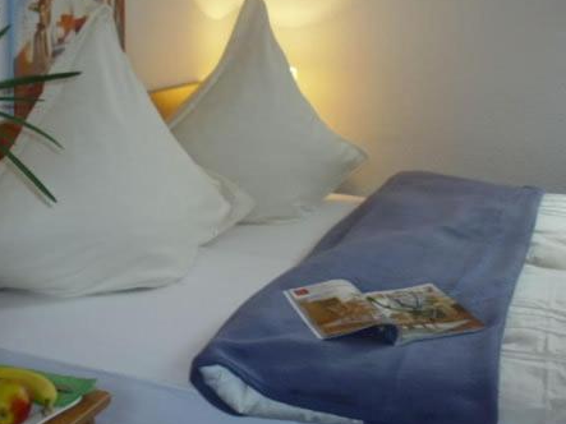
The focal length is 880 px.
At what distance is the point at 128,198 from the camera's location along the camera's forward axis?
2069 millimetres

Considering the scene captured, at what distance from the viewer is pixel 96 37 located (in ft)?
7.07

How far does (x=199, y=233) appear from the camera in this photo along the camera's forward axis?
2.28 metres

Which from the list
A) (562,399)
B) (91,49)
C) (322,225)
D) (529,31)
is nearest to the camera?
(562,399)

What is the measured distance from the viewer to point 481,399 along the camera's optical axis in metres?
1.51

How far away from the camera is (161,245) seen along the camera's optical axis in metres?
2.10

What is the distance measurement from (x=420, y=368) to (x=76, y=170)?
912mm

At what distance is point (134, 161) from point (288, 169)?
2.49 feet

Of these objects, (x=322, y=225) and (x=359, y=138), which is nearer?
(x=322, y=225)

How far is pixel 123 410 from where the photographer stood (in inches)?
65.7

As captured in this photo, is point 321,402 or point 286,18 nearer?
point 321,402

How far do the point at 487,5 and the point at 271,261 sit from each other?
1.92 m

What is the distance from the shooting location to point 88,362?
171cm

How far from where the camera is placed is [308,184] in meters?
2.83

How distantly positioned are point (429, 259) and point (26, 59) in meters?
1.20

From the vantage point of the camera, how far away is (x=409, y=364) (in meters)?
1.60

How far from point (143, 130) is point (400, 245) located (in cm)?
71

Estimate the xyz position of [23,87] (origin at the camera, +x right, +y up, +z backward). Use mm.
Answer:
(-696, 334, -2313)

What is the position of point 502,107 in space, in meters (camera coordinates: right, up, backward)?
(0.94, 0.45, -3.79)

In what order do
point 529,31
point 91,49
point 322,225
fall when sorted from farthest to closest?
point 529,31
point 322,225
point 91,49

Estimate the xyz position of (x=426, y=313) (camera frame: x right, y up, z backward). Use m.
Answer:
(0.29, -0.21, -1.83)

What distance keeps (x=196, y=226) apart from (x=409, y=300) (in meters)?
0.63

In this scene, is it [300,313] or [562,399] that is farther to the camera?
[300,313]
